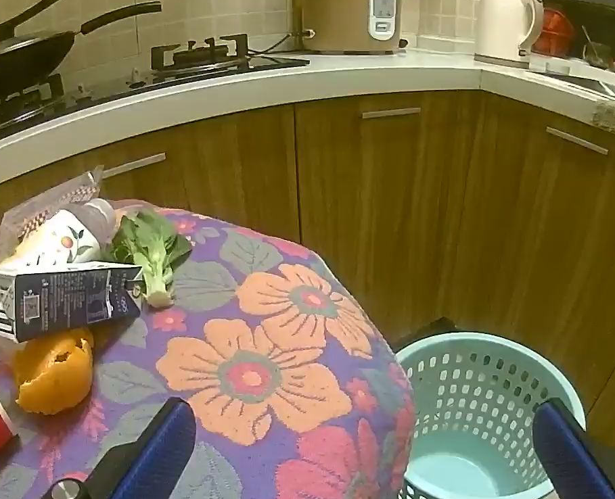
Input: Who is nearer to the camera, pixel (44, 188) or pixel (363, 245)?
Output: Pixel (44, 188)
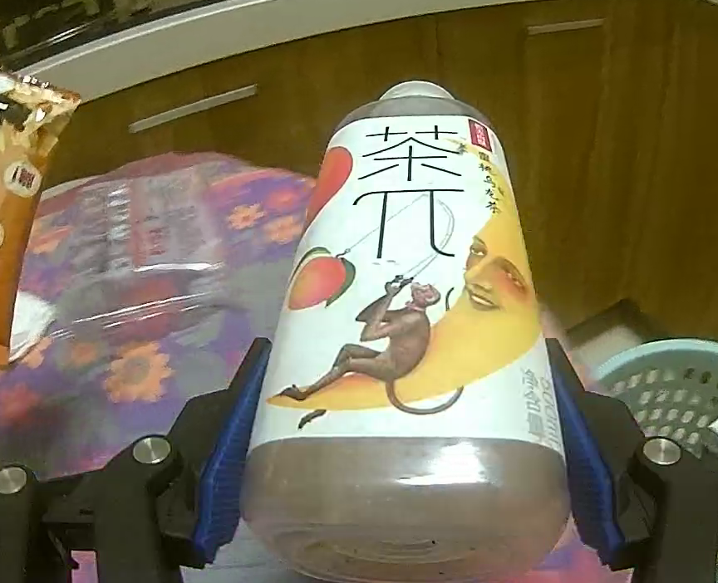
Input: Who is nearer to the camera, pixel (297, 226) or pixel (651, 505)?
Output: Pixel (651, 505)
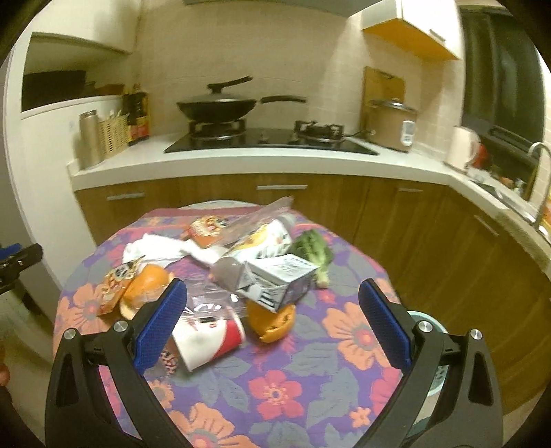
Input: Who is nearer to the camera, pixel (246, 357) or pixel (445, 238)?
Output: Pixel (246, 357)
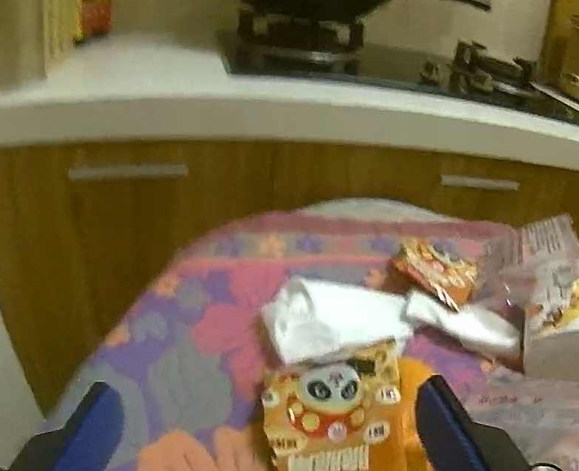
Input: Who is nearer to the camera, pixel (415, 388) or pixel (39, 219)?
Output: Pixel (415, 388)
